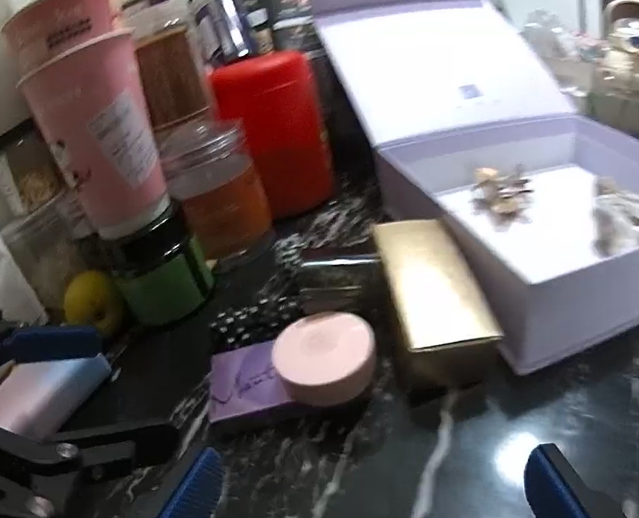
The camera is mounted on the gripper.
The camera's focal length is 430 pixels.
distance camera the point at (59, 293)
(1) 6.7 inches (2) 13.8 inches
2
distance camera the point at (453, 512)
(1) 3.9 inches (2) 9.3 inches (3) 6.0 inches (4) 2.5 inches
3
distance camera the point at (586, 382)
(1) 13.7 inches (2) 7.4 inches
2
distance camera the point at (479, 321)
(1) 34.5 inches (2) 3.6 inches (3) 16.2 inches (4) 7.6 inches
4
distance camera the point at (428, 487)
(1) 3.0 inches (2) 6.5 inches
2
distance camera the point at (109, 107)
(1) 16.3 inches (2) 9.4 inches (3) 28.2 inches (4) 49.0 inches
2
